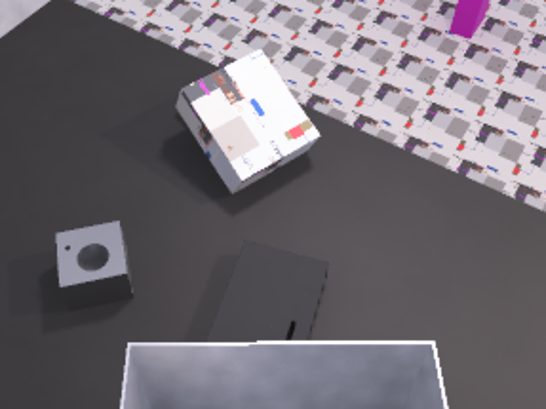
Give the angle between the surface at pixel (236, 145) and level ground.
Around 23°.

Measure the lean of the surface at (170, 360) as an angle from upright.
Around 0°.

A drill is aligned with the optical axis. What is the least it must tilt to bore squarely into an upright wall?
Around 54°.

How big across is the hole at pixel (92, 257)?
Around 3 centimeters.

